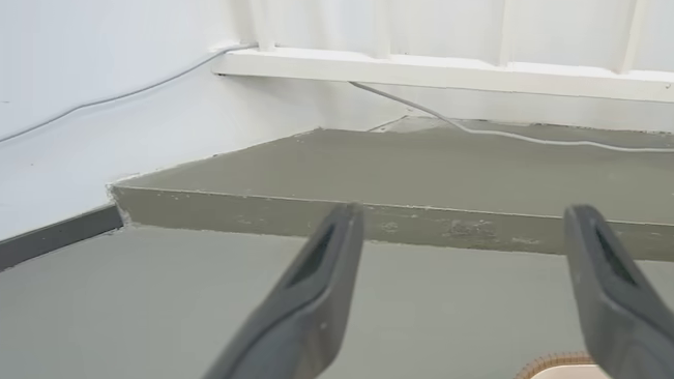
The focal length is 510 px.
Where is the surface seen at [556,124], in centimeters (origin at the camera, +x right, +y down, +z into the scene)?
(46.1, -13.9, 101.1)

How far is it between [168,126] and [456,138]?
508 millimetres

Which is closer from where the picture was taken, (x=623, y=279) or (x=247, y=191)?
(x=623, y=279)

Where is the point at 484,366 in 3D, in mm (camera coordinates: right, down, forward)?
(186, 226, 624)

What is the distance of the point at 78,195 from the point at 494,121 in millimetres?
775

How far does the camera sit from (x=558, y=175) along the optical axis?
2.758 ft

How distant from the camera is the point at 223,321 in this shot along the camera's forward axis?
74.4 cm

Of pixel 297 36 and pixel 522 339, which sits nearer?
pixel 522 339

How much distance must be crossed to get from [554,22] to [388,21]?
265 millimetres

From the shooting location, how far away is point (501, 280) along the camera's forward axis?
743mm

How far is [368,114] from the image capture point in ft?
3.42

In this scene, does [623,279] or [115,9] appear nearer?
[623,279]

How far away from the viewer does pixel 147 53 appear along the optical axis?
0.83 metres

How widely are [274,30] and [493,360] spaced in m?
0.62

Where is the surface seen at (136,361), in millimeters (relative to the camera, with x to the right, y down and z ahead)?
(-249, 219, 704)

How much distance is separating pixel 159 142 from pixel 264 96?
0.19 m

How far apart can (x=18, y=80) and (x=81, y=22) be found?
4.53 inches

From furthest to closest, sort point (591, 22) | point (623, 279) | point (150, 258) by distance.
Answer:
point (150, 258), point (591, 22), point (623, 279)

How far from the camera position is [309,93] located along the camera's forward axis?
1002mm

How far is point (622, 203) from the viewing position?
757mm

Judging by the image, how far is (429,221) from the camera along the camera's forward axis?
0.80 m

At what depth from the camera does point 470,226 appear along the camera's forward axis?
2.584ft

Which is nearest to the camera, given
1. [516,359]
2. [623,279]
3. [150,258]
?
[623,279]
